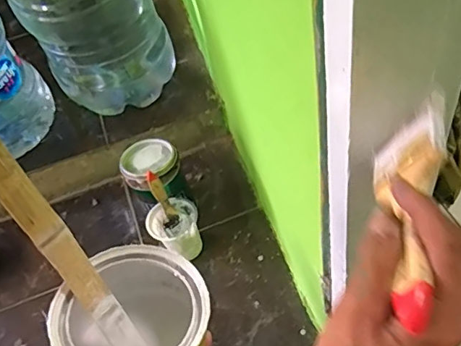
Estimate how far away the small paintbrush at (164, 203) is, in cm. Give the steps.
Opposite edges: (150, 170), (173, 227)
Actual span parallel to the image plane ≈ 10.7 cm
Span in the image = √((173 − 150)² + (227 − 170)²) = 61 px
Focal length ≈ 490 px
Depth = focal length × actual span ÷ span in the image = 490 × 10.7 ÷ 61 = 86.0 cm
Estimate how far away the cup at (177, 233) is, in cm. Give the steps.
Opposite edges: (185, 198), (185, 258)
Actual span parallel to the image plane ≈ 11.2 cm
Span in the image = 258 − 198 = 60 px
Depth = focal length × actual span ÷ span in the image = 490 × 11.2 ÷ 60 = 91.5 cm
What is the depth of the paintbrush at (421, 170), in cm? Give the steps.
Opposite edges: (435, 91), (410, 332)
Actual span parallel to the image plane ≈ 14.8 cm
Span in the image = √((435 − 410)² + (332 − 91)²) = 242 px
Depth = focal length × actual span ÷ span in the image = 490 × 14.8 ÷ 242 = 30.0 cm
